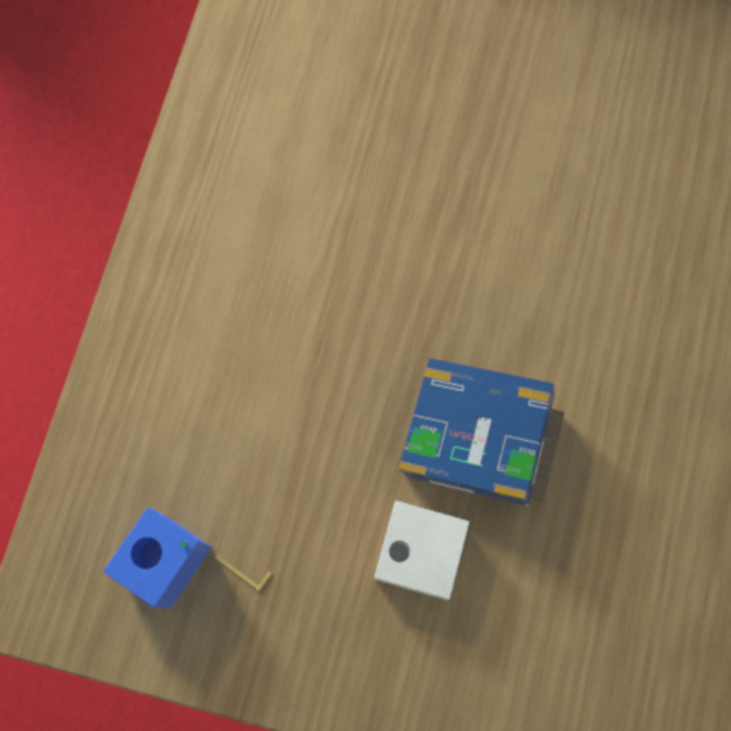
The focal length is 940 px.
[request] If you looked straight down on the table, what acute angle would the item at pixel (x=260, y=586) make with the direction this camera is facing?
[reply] 53 deg
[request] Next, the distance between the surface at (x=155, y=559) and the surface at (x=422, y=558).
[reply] 0.228m
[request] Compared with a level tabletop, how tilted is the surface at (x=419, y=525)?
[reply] 0 deg
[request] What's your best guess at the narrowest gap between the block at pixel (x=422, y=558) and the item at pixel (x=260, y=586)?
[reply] 0.090m
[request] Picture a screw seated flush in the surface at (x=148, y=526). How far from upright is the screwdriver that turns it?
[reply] 0 deg
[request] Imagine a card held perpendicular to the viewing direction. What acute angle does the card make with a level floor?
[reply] 15 deg
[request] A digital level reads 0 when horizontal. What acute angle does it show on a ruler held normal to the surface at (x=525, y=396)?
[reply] 77 deg
